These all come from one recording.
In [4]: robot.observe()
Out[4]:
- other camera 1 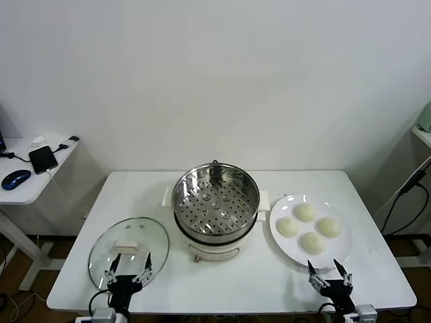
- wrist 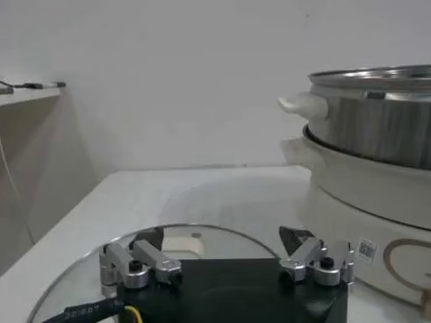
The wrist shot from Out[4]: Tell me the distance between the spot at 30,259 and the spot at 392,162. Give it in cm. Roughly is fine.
That's roughly 46 cm.

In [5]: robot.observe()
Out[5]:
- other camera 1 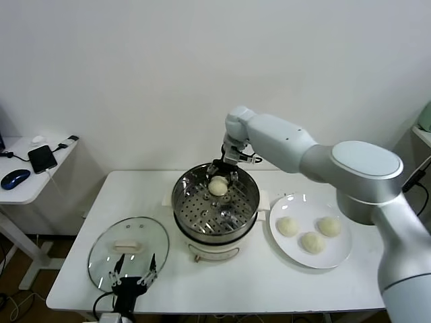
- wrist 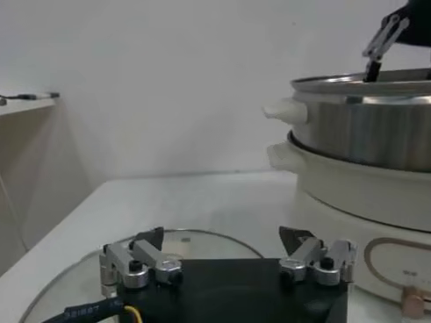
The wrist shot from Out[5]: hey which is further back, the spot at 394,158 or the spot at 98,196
The spot at 98,196 is further away.

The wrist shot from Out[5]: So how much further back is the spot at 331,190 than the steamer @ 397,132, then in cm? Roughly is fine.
Estimated 7 cm.

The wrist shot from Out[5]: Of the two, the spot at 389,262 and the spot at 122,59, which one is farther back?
That would be the spot at 122,59.

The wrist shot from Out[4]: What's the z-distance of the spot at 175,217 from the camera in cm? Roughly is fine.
That's 49 cm.

